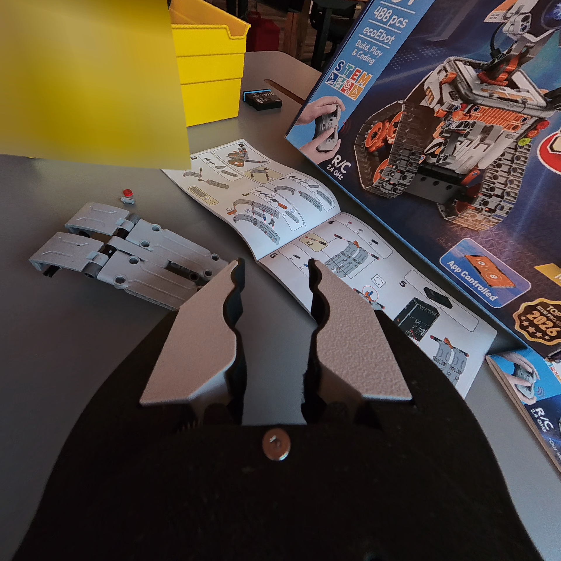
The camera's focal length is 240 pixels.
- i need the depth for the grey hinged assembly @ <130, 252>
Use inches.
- 6.3 in
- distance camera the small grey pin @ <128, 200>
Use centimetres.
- 22.6 cm
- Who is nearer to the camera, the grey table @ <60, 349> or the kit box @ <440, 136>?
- the grey table
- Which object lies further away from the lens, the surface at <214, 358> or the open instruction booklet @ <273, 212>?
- the open instruction booklet @ <273, 212>
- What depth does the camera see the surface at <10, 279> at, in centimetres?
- 17.2 cm
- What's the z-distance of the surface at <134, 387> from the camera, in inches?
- 2.6 in
